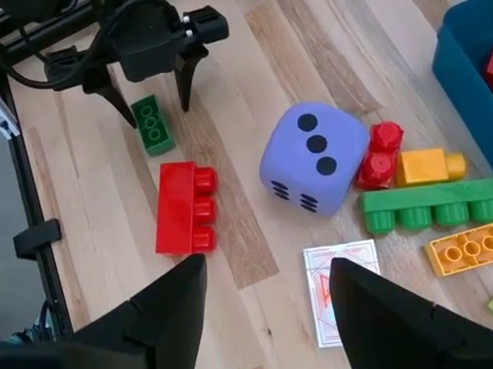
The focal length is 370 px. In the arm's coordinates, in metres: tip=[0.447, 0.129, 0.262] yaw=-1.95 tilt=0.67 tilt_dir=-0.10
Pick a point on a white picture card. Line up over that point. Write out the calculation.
White picture card: pixel (320, 295)
Where the gripper would land: (302, 300)
Gap right in the image: about 0.018 m
Gap up in the image: about 0.004 m
Image right, in the arm's axes = (cos(yaw), sin(yaw)) = (cos(-1.95), sin(-1.95)) = (-0.370, -0.929)
Image up, in the arm's axes = (-sin(yaw), cos(yaw)) = (0.929, -0.370)
Move = gap right * image right + gap up * image up = 0.018 * (-0.370, -0.929) + 0.004 * (0.929, -0.370) = (-0.003, -0.018) m
Goal = tip + move = (0.447, 0.129) + (-0.003, -0.018) = (0.444, 0.111) m
Distance to move = sqrt((-0.003)^2 + (-0.018)^2) = 0.018 m
Lined up to begin with (within 0.02 m)? 0.018 < 0.02, so yes
